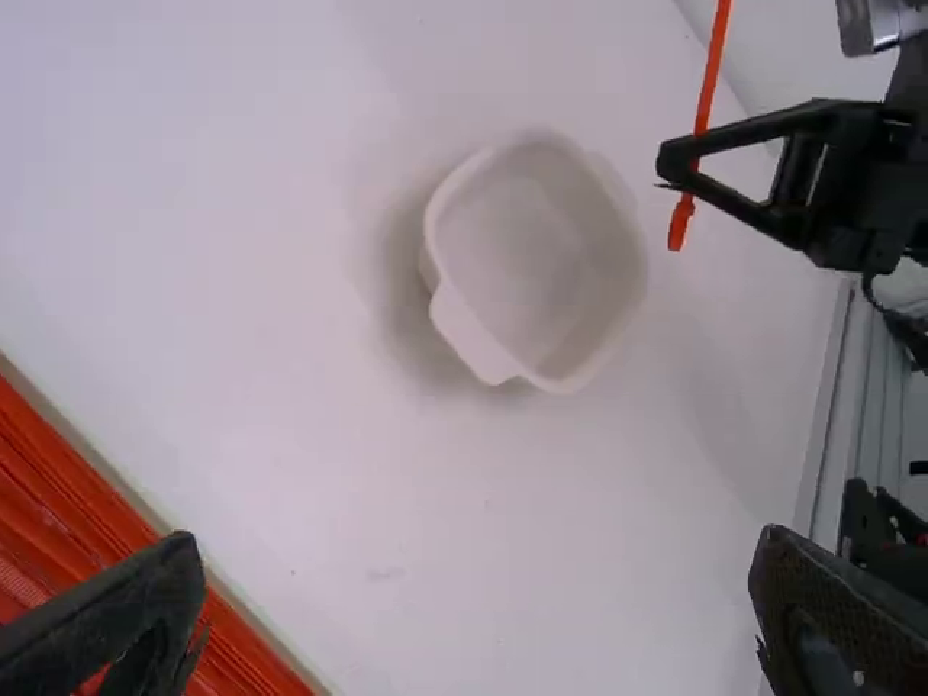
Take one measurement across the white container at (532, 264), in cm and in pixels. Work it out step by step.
Real size ≈ 14.8 cm
Edge pixels: (447, 178), (615, 346)
Apparent size = sqrt((615 - 447)^2 + (346 - 178)^2) = 238 px
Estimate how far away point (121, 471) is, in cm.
21.7
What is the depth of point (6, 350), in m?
0.208
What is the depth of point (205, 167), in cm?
27.8
